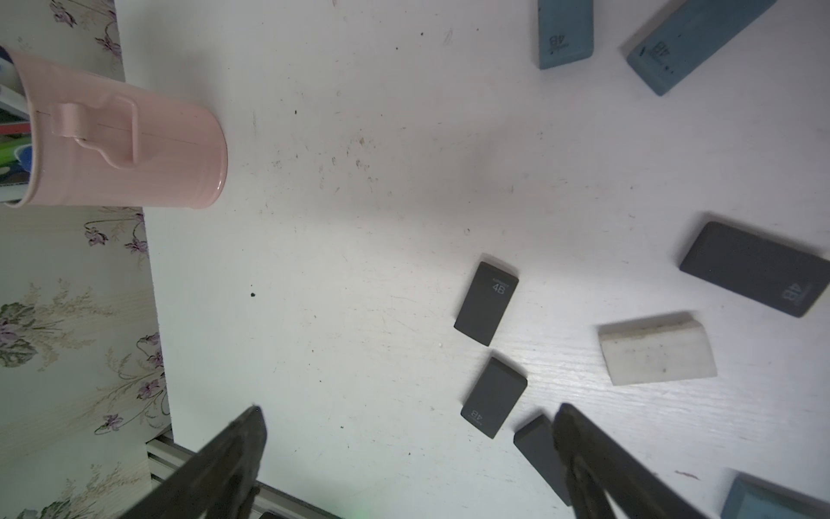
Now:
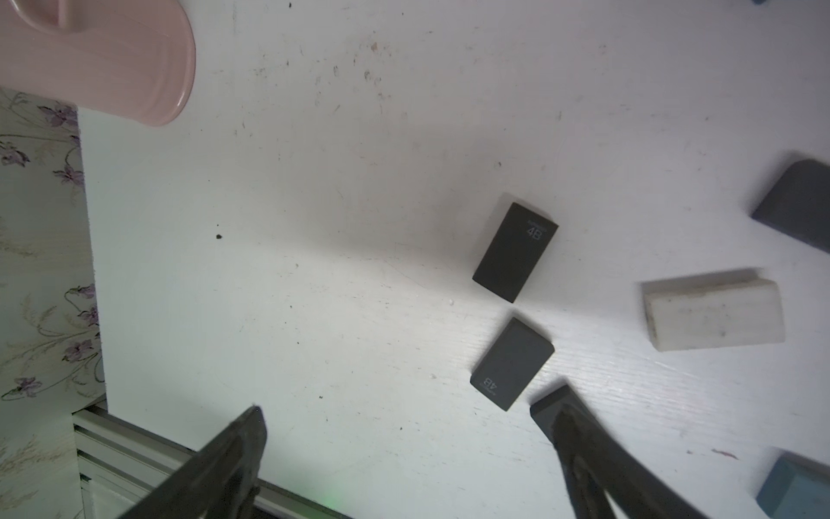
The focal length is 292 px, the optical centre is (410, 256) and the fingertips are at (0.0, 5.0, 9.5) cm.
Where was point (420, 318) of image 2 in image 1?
[417, 359]
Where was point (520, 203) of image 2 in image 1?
[487, 262]
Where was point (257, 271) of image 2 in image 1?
[284, 322]
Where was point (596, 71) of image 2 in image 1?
[538, 152]
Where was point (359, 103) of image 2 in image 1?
[354, 185]
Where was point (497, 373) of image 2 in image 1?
[482, 405]
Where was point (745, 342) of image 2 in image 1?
[684, 377]
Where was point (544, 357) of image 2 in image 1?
[520, 391]
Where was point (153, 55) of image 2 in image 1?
[197, 161]
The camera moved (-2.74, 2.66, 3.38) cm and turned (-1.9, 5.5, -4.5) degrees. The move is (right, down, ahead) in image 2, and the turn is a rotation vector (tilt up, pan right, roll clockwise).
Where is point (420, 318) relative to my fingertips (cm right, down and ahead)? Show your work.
Same point in image 1: (417, 359)
Lens distortion: small
Without the rotation = (417, 359) rotated by (1.9, -5.5, 4.5) degrees = (381, 348)
Parallax in x = 381 − 420 = -39 px
Pixels from centre = 381 − 410 = -29 px
Depth = (focal length × move right − pixels from centre × move ahead) ÷ parallax = (292 × (-2.74) − (-29) × 3.38) ÷ (-39) = (-800.08 − (-98.02)) ÷ (-39) = -702.06 ÷ (-39) = 18.0 cm
Right of the camera ≈ 0.6 cm
Down from the camera ≈ 3.6 cm
Offset = (right, down, depth) − fingertips = (0.6, 3.6, 18.0) − (0.0, 5.0, 9.5) = (0.6, -1.4, 8.5) cm
Is that point where the fingertips would close? no
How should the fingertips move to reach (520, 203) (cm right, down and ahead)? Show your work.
Same point in image 1: (487, 262)
Lens distortion: small
Without the rotation = (487, 262) rotated by (1.9, -5.5, 4.5) degrees = (457, 257)
Parallax in x = 457 − 520 = -63 px
Pixels from centre = 457 − 410 = 47 px
Depth = (focal length × move right − pixels from centre × move ahead) ÷ parallax = (292 × (-2.74) − 47 × 3.38) ÷ (-63) = (-800.08 − 158.86) ÷ (-63) = -958.94 ÷ (-63) = 15.2 cm
Right of the camera ≈ 5.8 cm
Down from the camera ≈ -2.5 cm
Offset = (right, down, depth) − fingertips = (5.8, -2.5, 15.2) − (0.0, 5.0, 9.5) = (5.8, -7.5, 5.7) cm
Is that point where the fingertips would close? no
